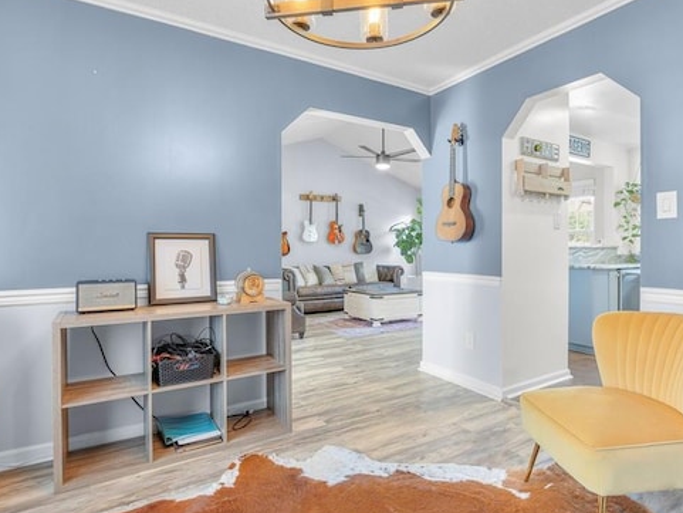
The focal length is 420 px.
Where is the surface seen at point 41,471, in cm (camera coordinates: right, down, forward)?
(-142, 102, 214)

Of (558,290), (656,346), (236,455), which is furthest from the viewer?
(558,290)

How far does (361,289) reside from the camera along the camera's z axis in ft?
20.6

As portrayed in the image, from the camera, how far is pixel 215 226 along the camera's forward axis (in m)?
2.62

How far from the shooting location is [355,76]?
312cm

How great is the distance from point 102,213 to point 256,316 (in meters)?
1.04

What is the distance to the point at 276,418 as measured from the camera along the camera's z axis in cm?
260

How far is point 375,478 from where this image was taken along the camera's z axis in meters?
1.91

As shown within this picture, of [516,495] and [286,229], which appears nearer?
[516,495]

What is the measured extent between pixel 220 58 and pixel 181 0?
1.26ft

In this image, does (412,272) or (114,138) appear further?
(412,272)

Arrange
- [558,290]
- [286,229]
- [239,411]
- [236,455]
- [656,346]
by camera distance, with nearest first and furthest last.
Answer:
[656,346] → [236,455] → [239,411] → [558,290] → [286,229]

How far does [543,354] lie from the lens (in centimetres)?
311

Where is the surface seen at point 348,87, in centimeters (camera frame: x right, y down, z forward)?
(6, -126, 310)

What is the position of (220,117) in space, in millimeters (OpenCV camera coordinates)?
(-736, -860, 2627)

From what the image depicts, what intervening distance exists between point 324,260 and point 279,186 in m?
5.28

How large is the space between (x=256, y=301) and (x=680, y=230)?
2.22m

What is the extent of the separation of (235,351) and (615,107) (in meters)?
4.07

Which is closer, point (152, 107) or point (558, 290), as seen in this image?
point (152, 107)

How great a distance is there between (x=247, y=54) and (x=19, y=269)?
176 centimetres

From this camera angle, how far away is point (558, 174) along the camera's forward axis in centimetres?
310

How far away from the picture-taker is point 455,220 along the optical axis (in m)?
3.12

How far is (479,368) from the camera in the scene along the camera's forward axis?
3057 millimetres
